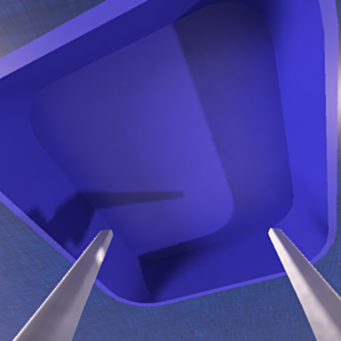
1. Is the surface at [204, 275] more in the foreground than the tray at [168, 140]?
No
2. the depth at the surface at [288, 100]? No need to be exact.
Maybe 111 millimeters.
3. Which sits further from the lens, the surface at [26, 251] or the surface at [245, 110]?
The surface at [26, 251], it's more distant.
